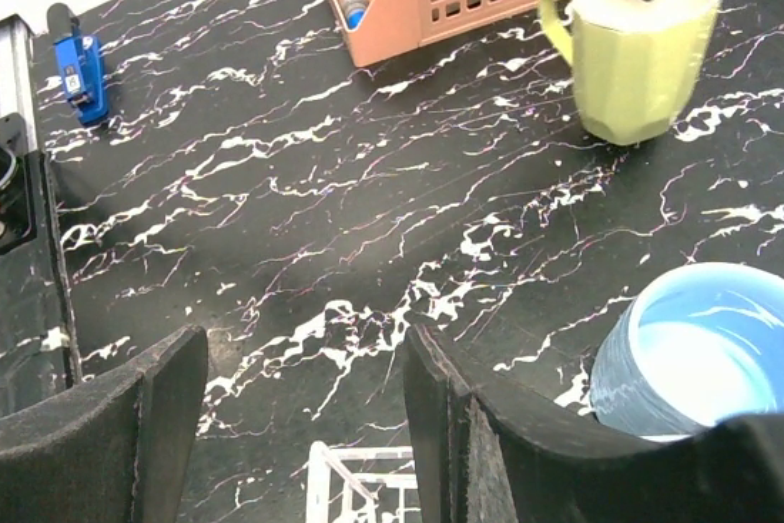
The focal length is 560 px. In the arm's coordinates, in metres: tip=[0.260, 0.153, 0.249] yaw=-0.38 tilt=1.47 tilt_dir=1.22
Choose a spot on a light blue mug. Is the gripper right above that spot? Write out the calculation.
Light blue mug: pixel (694, 356)
Spot straight below the gripper: (400, 503)
Error right in the image: about 0.187 m
Error up in the image: about 0.071 m
Image right, in the arm's axes = (cos(yaw), sin(yaw)) = (cos(-0.38), sin(-0.38)) = (0.929, -0.371)
Image up, in the arm's axes = (-sin(yaw), cos(yaw)) = (0.371, 0.929)
Move = error right * image right + error up * image up = 0.187 * (0.929, -0.371) + 0.071 * (0.371, 0.929) = (0.200, -0.003) m
Target = tip + move = (0.260, 0.153) + (0.200, -0.003) = (0.460, 0.150) m
Length of the move = sqrt(0.200^2 + (-0.003)^2) = 0.200 m
Lined up (within 0.02 m)? 0.200 >= 0.02, so no
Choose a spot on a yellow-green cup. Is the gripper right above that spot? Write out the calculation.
Yellow-green cup: pixel (635, 52)
Spot straight below the gripper: (400, 503)
Error right in the image: about 0.177 m
Error up in the image: about 0.234 m
Image right, in the arm's axes = (cos(yaw), sin(yaw)) = (cos(-0.38), sin(-0.38)) = (0.929, -0.371)
Image up, in the arm's axes = (-sin(yaw), cos(yaw)) = (0.371, 0.929)
Move = error right * image right + error up * image up = 0.177 * (0.929, -0.371) + 0.234 * (0.371, 0.929) = (0.251, 0.152) m
Target = tip + move = (0.260, 0.153) + (0.251, 0.152) = (0.511, 0.305) m
Length of the move = sqrt(0.251^2 + 0.152^2) = 0.293 m
Lined up (within 0.02 m)? 0.293 >= 0.02, so no
